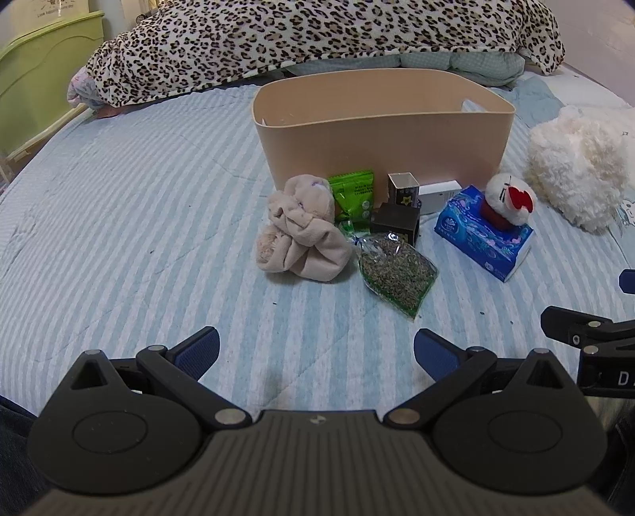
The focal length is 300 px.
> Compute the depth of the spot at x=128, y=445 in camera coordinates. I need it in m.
0.043 m or so.
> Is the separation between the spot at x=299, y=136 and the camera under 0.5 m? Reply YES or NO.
YES.
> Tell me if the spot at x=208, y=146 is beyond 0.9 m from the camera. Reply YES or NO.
NO.
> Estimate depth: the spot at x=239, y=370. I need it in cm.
Approximately 21.2 cm.
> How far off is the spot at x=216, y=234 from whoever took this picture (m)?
Roughly 0.311 m.
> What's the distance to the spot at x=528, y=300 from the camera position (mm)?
I'd estimate 225 mm.
